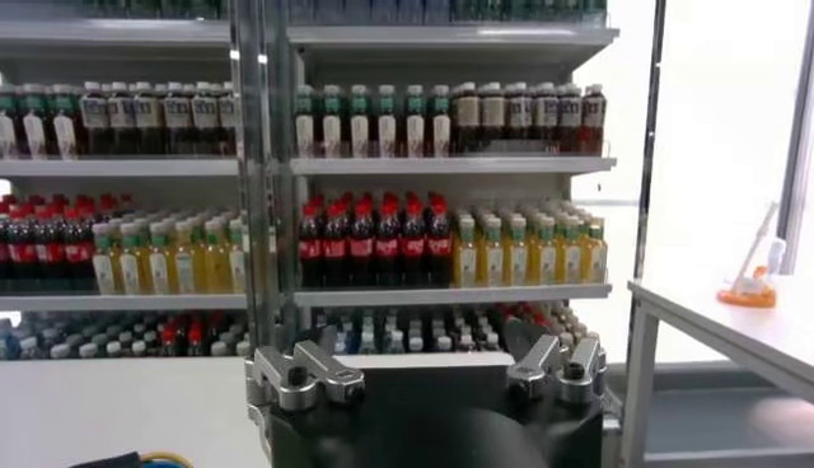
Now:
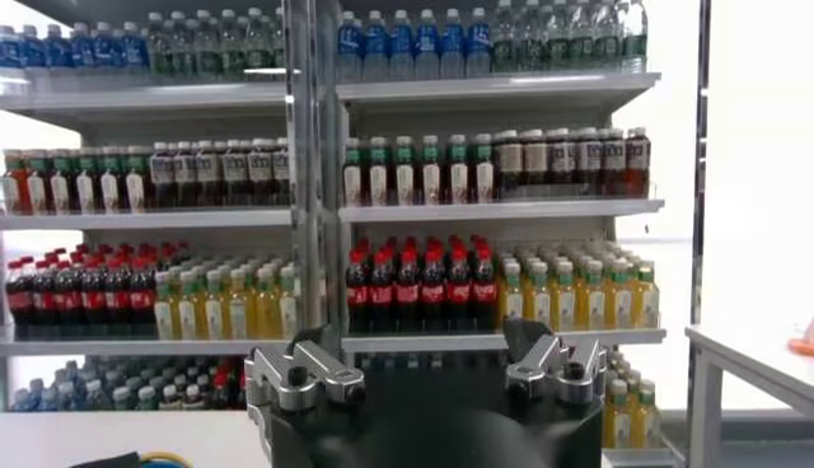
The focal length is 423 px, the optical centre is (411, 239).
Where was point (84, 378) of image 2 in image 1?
[18, 336]
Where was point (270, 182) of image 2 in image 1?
[216, 130]
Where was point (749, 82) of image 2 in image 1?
[705, 46]
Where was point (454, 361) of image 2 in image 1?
[409, 317]
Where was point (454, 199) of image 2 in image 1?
[410, 152]
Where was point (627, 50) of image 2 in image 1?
[588, 3]
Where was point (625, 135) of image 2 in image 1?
[582, 93]
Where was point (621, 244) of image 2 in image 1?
[575, 204]
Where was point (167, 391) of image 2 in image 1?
[110, 347]
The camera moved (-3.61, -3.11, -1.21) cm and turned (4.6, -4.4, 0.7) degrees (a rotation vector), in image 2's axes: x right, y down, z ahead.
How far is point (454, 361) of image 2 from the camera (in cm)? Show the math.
Match in image 1: (409, 317)
Lens distortion: small
Without the rotation = (409, 317) rotated by (-4.6, 4.4, -0.7) degrees = (443, 353)
Shift in x = 443 - 454 = -11 px
Pixels from centre = 443 - 411 = 32 px
Depth = (focal length * move right - pixels from centre * move ahead) / shift = (423 * (-3.61) - 32 * (-1.21)) / (-11) = (-1527.03 - (-38.72)) / (-11) = -1488.31 / (-11) = 135.3 cm
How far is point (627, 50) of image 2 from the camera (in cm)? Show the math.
Match in image 1: (588, 3)
Lens distortion: small
Without the rotation = (588, 3) rotated by (-4.6, 4.4, -0.7) degrees = (617, 36)
Shift in y = 36 - 50 = -14 px
Pixels from centre = 36 - 239 = -203 px
Depth = (focal length * move down - pixels from centre * move ahead) / shift = (423 * (-3.11) - (-203) * (-1.21)) / (-14) = (-1315.53 - 245.63) / (-14) = -1561.16 / (-14) = 111.5 cm
